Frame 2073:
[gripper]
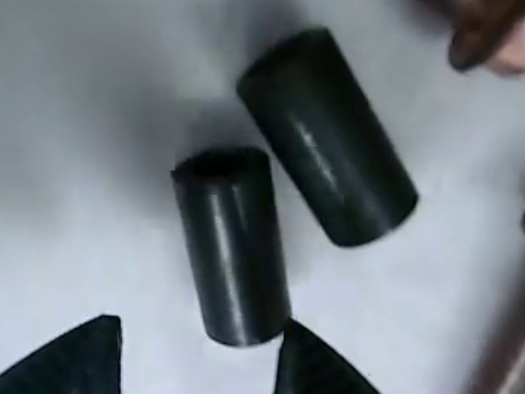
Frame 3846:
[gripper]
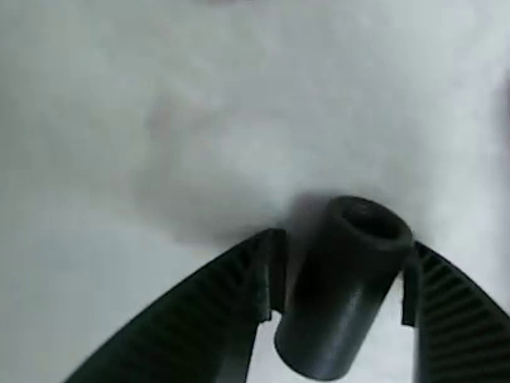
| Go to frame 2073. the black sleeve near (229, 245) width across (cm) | 2 |
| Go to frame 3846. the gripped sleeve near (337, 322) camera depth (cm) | 12 |
